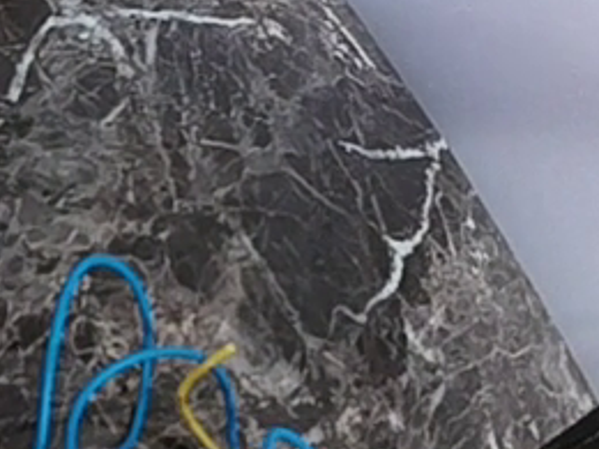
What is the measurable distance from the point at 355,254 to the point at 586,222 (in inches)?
9.62

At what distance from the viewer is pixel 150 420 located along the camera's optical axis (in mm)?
169

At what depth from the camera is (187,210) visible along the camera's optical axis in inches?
8.54

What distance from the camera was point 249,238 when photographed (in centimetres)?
23.3

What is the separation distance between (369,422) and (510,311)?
158 mm

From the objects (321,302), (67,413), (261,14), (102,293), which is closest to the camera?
(67,413)

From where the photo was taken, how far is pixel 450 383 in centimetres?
28.5

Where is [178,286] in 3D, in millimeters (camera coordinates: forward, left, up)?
(198, 31, -16)

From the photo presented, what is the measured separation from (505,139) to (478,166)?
0.025 meters

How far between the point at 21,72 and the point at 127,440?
99mm

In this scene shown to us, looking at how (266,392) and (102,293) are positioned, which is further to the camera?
(266,392)

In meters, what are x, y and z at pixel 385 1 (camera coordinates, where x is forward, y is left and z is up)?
(0.481, -0.056, 0.139)

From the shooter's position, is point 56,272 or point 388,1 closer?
point 56,272

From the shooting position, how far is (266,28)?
317 mm

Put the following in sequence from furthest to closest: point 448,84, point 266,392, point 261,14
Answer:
point 448,84, point 261,14, point 266,392

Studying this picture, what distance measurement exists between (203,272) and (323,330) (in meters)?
0.048

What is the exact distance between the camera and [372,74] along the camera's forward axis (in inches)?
14.97

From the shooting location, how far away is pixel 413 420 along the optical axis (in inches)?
9.96

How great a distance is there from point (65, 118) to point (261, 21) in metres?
0.138

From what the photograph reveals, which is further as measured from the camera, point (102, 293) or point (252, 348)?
point (252, 348)

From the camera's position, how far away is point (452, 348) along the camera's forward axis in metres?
0.300

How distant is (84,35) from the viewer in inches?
8.70

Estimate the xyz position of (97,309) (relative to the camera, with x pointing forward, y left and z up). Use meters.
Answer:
(0.173, 0.045, -0.019)
